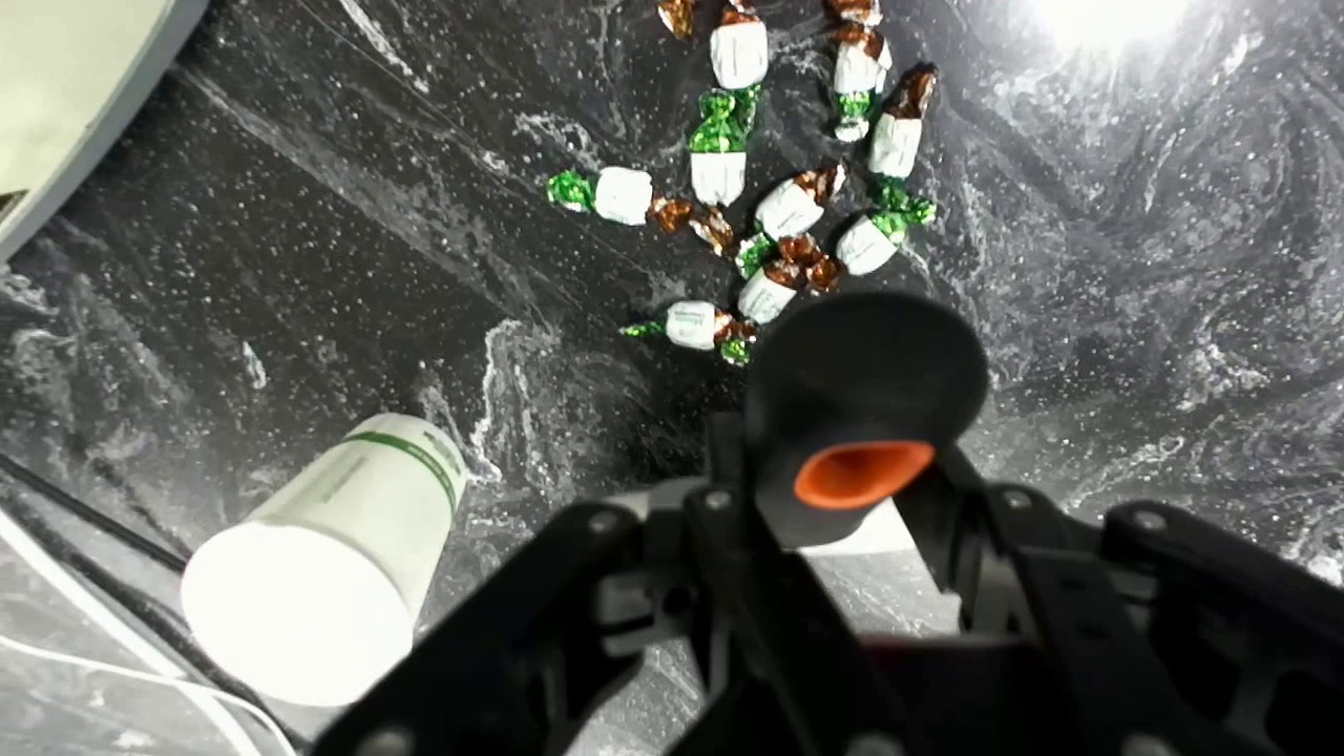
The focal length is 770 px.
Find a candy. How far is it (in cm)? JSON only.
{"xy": [718, 179], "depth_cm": 30.0}
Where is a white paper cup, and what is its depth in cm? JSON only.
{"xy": [326, 567], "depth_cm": 28.0}
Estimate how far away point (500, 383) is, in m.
0.361
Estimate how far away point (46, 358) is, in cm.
37.4
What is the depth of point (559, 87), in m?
0.302
